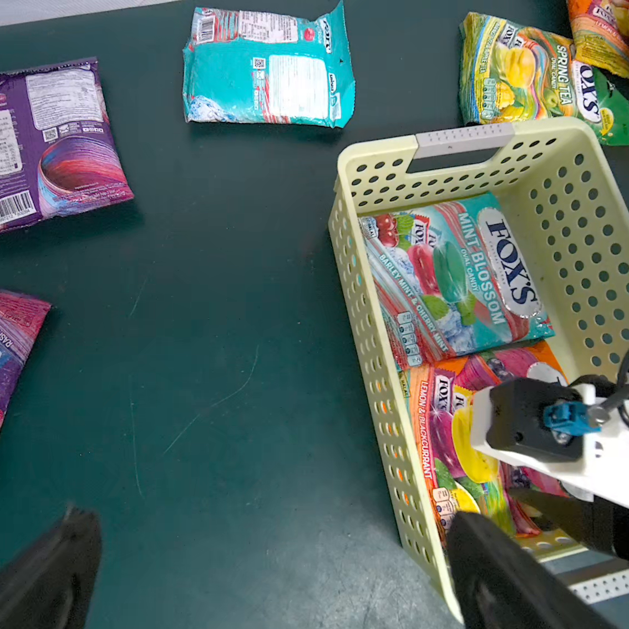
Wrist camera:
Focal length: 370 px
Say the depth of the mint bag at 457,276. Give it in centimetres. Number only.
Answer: 32.0
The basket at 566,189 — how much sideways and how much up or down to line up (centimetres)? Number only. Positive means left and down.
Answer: [-24.7, -4.0]
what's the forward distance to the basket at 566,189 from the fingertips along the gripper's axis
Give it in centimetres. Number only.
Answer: 26.5
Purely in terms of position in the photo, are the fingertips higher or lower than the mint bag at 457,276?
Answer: lower
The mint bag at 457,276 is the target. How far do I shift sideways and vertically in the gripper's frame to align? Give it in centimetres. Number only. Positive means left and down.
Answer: [-15.7, 2.3]
